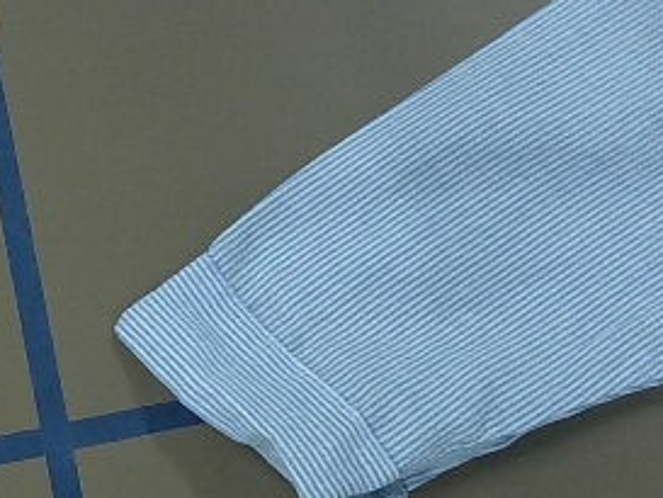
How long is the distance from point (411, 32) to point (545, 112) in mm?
59

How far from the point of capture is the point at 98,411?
384 mm

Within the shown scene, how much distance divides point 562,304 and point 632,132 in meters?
0.074

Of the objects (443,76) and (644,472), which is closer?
(644,472)

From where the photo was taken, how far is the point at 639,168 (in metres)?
0.447

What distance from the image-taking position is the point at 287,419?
14.77 inches

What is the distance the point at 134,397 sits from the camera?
388 mm

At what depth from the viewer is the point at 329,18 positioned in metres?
0.442

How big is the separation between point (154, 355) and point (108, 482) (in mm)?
46

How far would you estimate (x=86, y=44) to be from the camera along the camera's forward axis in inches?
16.55

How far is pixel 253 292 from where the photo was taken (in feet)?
1.323

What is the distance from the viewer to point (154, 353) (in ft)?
1.271

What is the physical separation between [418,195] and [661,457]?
0.128 metres

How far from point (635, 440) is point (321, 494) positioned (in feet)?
0.402

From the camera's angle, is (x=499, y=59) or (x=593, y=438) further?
(x=499, y=59)

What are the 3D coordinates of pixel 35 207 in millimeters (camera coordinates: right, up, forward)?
(-106, 15, 399)

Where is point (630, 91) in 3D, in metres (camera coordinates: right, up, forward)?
(0.112, 0.059, 0.453)

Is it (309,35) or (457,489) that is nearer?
(457,489)

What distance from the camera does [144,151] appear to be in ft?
1.356

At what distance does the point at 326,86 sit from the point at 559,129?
0.088 metres

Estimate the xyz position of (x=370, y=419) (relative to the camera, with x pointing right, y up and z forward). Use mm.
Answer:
(13, -57, 383)
